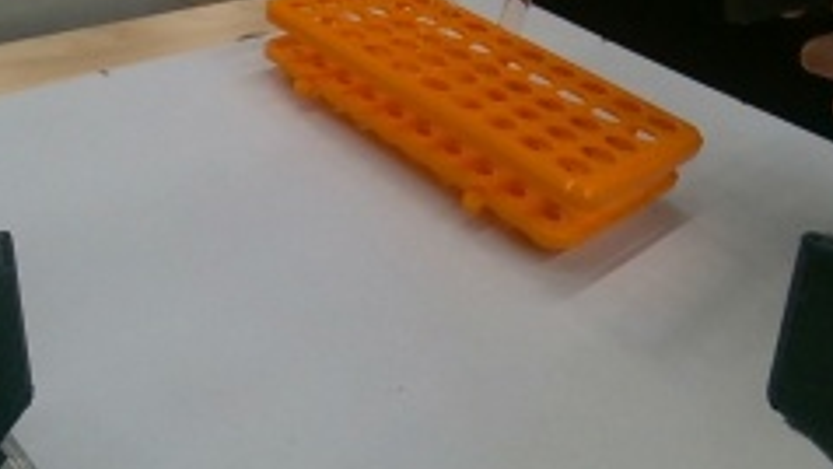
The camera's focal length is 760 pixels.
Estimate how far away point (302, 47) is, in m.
0.48
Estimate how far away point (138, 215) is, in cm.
36.3
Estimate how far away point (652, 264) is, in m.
0.39
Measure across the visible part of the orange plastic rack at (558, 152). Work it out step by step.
Real size ~ 24.9 cm
Opposite edges: (271, 2), (647, 204)
Apparent size = sqrt((647 - 271)**2 + (204 - 2)**2) = 427 px
